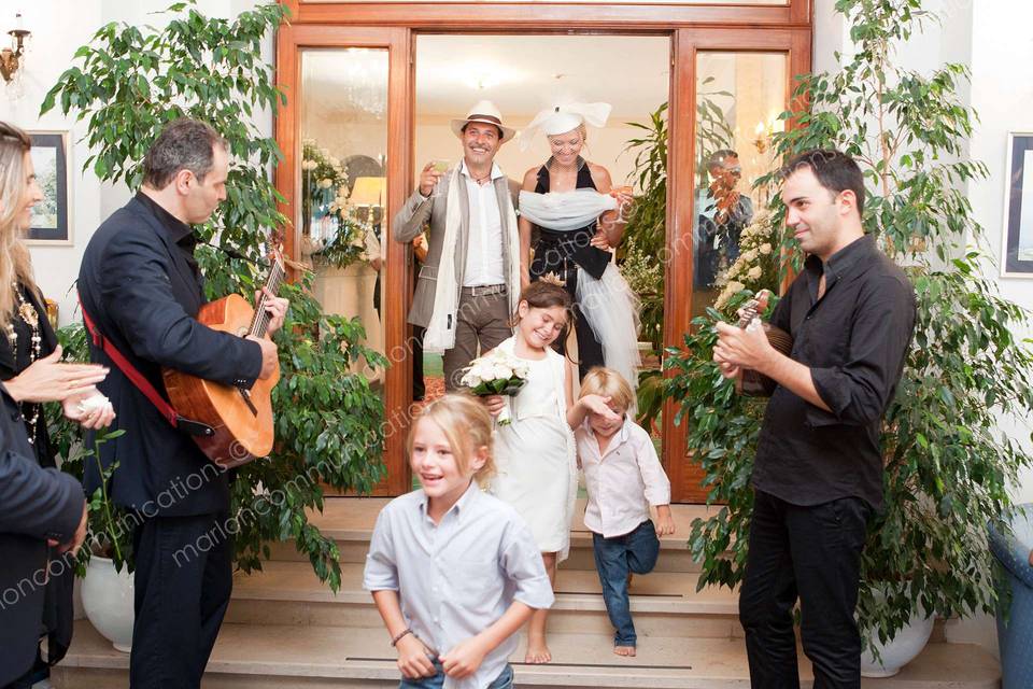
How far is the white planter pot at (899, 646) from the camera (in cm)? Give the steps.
Opposite edges: (861, 673), (934, 626)
Physical size ≈ 31.2 cm
Apparent size = √((934 - 861)² + (673 - 626)²) = 87 px
Focal length ≈ 1060 px
Depth = focal length × physical size / apparent size = 1060 × 31.2 / 87 = 380.1 cm
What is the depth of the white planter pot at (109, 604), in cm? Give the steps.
Opposite edges: (111, 559), (111, 645)
Physical size ≈ 31.6 cm
Apparent size = 645 - 559 = 86 px
Depth = focal length × physical size / apparent size = 1060 × 31.6 / 86 = 389.5 cm
